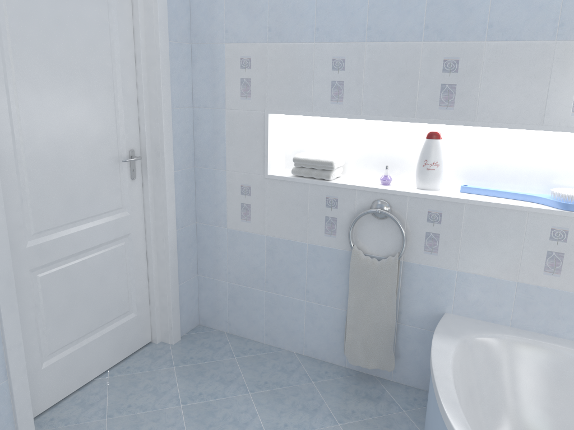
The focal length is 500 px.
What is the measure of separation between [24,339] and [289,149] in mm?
1578

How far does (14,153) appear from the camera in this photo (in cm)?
197

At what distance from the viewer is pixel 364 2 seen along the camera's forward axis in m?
2.19

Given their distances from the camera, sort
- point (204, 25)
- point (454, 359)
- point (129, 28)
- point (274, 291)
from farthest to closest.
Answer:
1. point (274, 291)
2. point (204, 25)
3. point (129, 28)
4. point (454, 359)

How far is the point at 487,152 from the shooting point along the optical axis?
7.50ft

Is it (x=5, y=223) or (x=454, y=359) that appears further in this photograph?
(x=454, y=359)

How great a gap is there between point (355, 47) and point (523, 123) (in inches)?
31.4

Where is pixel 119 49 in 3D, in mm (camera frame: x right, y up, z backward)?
(-799, 788, -2366)

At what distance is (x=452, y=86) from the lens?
211 cm

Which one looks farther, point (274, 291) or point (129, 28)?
point (274, 291)

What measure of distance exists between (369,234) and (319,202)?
0.98ft

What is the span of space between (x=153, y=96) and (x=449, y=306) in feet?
5.84

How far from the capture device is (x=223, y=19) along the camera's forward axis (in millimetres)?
2534

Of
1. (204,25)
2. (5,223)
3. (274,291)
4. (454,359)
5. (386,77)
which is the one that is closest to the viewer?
(5,223)

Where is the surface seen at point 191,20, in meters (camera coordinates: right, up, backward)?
(-0.50, 1.02, -2.62)

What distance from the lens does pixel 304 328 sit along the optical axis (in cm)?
275

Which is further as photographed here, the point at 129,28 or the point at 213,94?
the point at 213,94

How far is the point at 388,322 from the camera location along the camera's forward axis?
244 centimetres

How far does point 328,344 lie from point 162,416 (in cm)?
93

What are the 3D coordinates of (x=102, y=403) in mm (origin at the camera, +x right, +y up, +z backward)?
(-872, -893, -2354)

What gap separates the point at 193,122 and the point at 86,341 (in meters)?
1.27

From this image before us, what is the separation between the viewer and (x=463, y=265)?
89.3 inches

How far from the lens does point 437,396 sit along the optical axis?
1768 millimetres
